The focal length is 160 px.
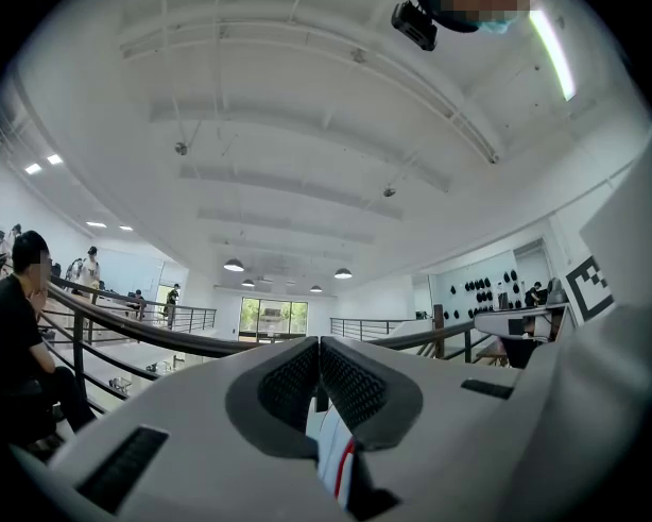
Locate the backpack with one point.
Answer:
(333, 459)

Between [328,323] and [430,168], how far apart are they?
864.9 centimetres

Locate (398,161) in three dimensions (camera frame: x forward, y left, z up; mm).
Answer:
(2686, -1436, 1958)

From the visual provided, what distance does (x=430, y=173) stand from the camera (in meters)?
2.943

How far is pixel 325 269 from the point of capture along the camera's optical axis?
8.020 m

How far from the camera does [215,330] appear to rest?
6.747 meters

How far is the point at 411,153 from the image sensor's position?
253.3 cm

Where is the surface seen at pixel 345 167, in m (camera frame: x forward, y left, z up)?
(3.104, -0.422, 1.992)

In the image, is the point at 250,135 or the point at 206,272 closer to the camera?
the point at 250,135

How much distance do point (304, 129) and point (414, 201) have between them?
11.124 feet

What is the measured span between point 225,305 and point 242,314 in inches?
40.48

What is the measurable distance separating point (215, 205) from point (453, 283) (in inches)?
318.05

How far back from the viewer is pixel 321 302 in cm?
925.3

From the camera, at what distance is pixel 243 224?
15.805 ft

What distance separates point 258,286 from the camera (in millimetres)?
7834

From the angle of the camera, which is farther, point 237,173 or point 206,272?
point 206,272

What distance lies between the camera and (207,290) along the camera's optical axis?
20.872ft

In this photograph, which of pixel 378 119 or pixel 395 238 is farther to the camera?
pixel 395 238
